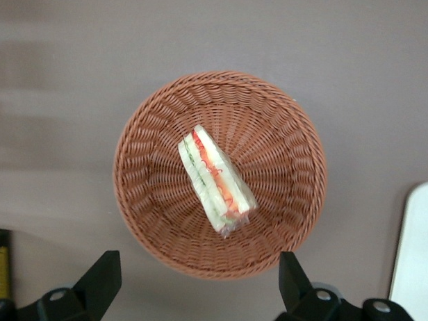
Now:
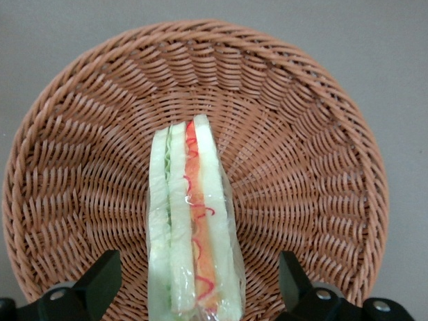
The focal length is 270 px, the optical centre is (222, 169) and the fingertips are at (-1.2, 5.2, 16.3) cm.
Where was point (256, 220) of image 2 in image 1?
[253, 168]
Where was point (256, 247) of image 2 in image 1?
[259, 183]
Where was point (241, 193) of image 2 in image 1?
[237, 157]
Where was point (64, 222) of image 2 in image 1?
[148, 199]
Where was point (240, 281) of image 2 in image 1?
[246, 195]
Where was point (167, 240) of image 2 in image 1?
[205, 191]
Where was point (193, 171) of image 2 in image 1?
[204, 155]
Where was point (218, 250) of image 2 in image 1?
[228, 185]
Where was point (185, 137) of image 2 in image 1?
[194, 141]
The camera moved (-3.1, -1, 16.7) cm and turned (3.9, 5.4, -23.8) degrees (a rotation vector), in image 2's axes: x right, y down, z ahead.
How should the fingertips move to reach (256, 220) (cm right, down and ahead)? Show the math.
Same point in image 1: (253, 168)
Lens distortion: small
With the camera's turn undone = (253, 168) rotated by (-3.9, -5.4, 23.8) degrees = (222, 193)
Shift in x = 222 − 256 = -34 px
Pixels from centre = 222 − 222 = 0 px
Depth = (focal length × move right − pixels from centre × move ahead) ÷ shift = (270 × (-3.1) − 0 × 16.7) ÷ (-34) = (-837 − 0) ÷ (-34) = -837 ÷ (-34) = 24.6 cm
Right of the camera = (x − centre x) × depth ÷ focal length = (256 − 222) × 24.6 ÷ 270 = 3.1 cm
Down from the camera = (y − centre y) × depth ÷ focal length = (220 − 169) × 24.6 ÷ 270 = 4.6 cm
Offset = (right, down, depth) − fingertips = (3.1, 4.6, 24.6) − (-1.2, 5.2, 16.3) = (4.3, -0.6, 8.3) cm
Between the fingers? no
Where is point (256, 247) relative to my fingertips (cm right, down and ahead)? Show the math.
Same point in image 1: (259, 183)
Lens distortion: small
With the camera's turn undone = (259, 183) rotated by (-3.9, -5.4, 23.8) degrees = (222, 209)
Shift in y = 209 − 247 = -38 px
Pixels from centre = 209 − 169 = 40 px
Depth = (focal length × move down − pixels from centre × move ahead) ÷ shift = (270 × (-1) − 40 × 16.7) ÷ (-38) = (-270 − 668) ÷ (-38) = -938 ÷ (-38) = 24.7 cm
Right of the camera = (x − centre x) × depth ÷ focal length = (256 − 222) × 24.7 ÷ 270 = 3.1 cm
Down from the camera = (y − centre y) × depth ÷ focal length = (247 − 169) × 24.7 ÷ 270 = 7.1 cm
Offset = (right, down, depth) − fingertips = (3.1, 7.1, 24.7) − (-1.2, 5.2, 16.3) = (4.3, 1.9, 8.4) cm
Between the fingers? no
